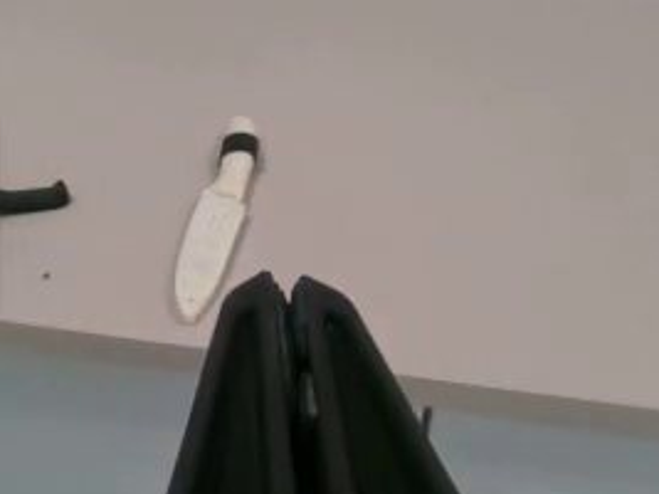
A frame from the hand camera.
Is the point at (28, 490) at less than 700 mm from the camera? Yes or no? Yes.
Is the point at (356, 70) at less than 1000 mm from the camera? Yes or no? Yes.
Is the point at (568, 492) at less than 750 mm from the camera? Yes or no? Yes.
Is the point at (544, 344) at less than 200 mm from the camera? Yes or no? No.
Is the point at (35, 411) at less than 600 mm from the camera? Yes or no? Yes.
Is the point at (618, 267) at less than 800 mm from the camera? Yes or no? Yes.
How far back from the lens is the point at (497, 80) (mm)? About 650 mm.
